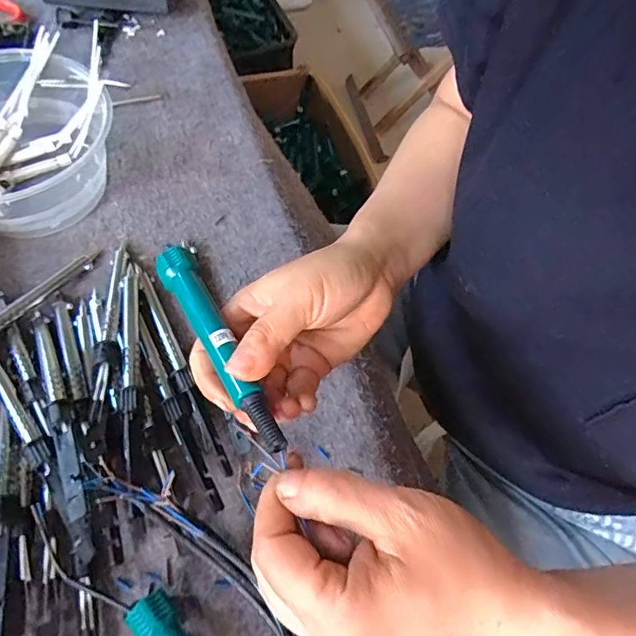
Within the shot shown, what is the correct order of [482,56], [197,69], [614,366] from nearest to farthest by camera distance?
[614,366] → [482,56] → [197,69]

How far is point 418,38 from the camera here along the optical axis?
3.385 feet

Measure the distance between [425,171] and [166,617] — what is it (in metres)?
0.328

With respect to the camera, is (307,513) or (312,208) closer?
(307,513)

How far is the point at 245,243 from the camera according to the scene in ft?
1.382

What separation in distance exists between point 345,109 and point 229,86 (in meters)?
0.891

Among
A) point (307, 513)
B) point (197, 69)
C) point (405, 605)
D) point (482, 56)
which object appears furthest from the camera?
point (197, 69)

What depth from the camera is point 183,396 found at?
1.111ft

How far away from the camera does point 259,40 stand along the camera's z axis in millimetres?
1071

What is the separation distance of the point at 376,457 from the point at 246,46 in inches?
39.61

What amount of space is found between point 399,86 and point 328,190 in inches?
24.00

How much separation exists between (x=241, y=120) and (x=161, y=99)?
0.287 ft

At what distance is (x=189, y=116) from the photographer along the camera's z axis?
0.491 metres

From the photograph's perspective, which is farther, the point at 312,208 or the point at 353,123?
the point at 353,123

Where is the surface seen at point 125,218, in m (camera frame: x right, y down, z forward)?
(-0.171, -0.088, 0.426)

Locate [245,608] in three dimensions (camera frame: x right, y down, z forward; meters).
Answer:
(-0.045, 0.179, 0.296)

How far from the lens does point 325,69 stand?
1367mm

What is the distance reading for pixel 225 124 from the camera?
48.8cm

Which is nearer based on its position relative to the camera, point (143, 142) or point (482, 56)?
point (482, 56)

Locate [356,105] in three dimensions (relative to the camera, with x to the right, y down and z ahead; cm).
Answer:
(10.5, -58.5, 132.1)

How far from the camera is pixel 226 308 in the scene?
0.936ft

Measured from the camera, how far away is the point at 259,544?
0.196 meters

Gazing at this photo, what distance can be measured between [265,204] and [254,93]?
600 millimetres
